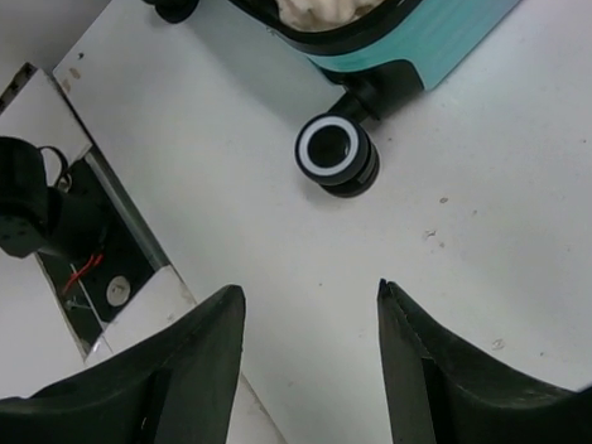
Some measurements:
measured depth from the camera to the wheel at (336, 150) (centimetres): 36.1
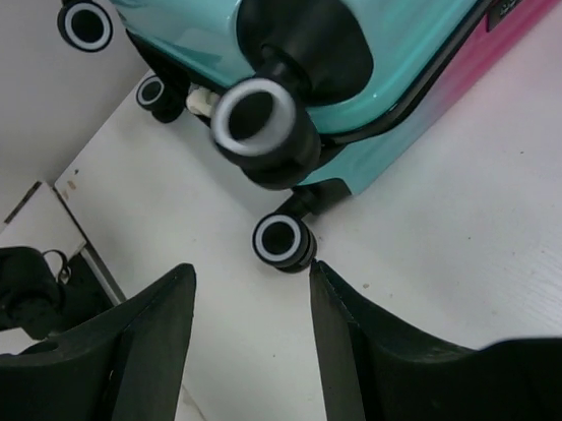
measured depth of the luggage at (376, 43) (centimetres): 24.9
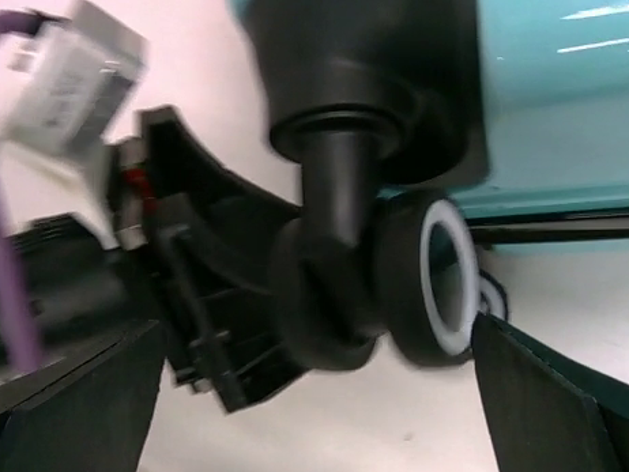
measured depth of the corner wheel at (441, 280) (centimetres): 17.7
